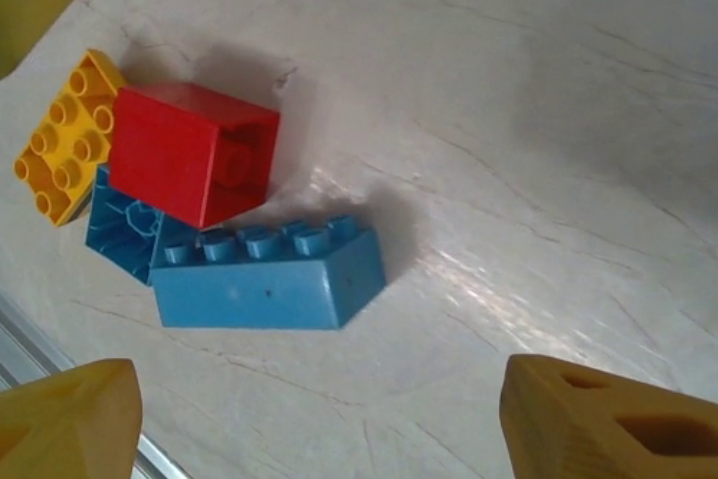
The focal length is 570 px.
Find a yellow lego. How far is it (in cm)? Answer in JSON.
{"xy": [72, 138], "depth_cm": 19.8}
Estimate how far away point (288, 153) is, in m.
0.178
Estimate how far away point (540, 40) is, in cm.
13.7
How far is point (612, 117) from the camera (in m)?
0.133
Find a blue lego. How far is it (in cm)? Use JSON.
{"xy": [298, 275], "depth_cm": 14.7}
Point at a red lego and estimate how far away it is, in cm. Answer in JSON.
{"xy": [193, 148], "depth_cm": 15.6}
